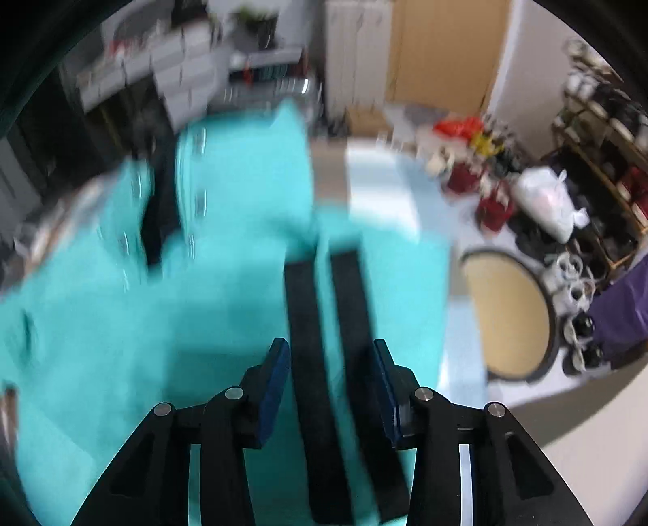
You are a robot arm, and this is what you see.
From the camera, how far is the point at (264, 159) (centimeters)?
I'd say 16.6 cm.
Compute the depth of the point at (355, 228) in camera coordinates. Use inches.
Its depth is about 6.5 in.
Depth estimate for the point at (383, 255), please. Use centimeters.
Estimated at 15.3 cm.
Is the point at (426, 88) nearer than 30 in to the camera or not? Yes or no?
No
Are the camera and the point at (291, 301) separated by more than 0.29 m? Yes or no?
No
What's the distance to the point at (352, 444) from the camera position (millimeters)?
95 mm from the camera.
